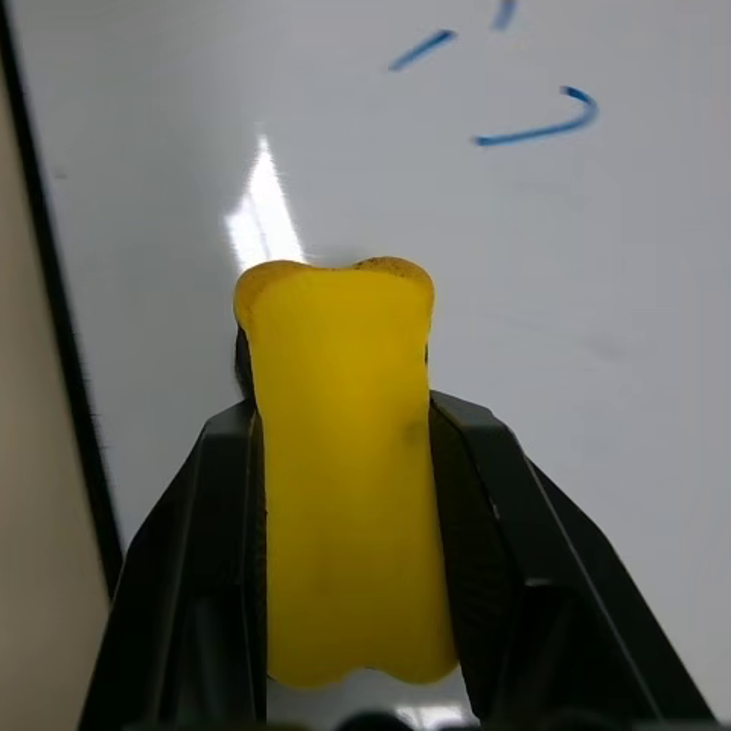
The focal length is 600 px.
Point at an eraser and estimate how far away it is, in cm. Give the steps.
Position in the image: (347, 503)
Opposite edges: (332, 268), (358, 669)
Apparent size = √((358 − 332)² + (669 − 268)²) = 402 px
Physical size ≈ 5.8 cm
Distance from the camera = focal length × physical size / apparent size = 600 × 5.8 / 402 = 8.7 cm
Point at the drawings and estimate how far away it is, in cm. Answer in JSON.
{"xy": [538, 133], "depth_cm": 14.4}
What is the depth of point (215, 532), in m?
0.066
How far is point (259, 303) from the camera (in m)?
0.095
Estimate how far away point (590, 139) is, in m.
0.145
